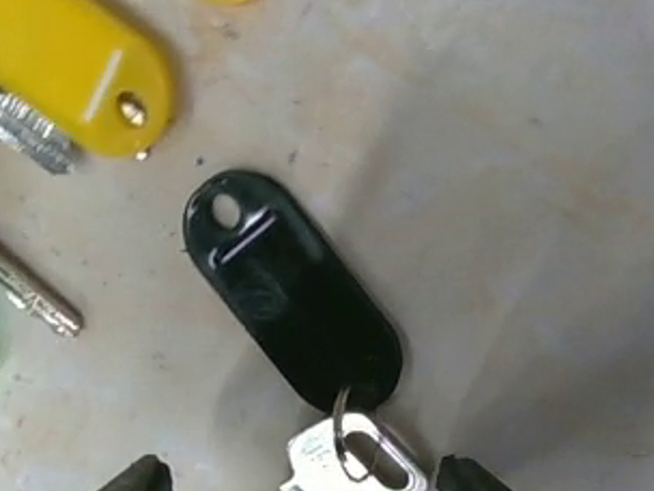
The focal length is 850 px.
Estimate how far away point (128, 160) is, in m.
0.15
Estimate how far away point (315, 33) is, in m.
0.13
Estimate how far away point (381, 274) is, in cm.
14.2
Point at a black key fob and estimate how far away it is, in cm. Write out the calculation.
Location: (252, 242)
Endpoints: (206, 182), (380, 404)
Size in pixels = √((380 - 206)² + (404 - 182)²) = 282 px
Real size ≈ 4.9 cm
Depth = focal length · real size / size in pixels = 850 · 4.9 / 282 = 14.8 cm
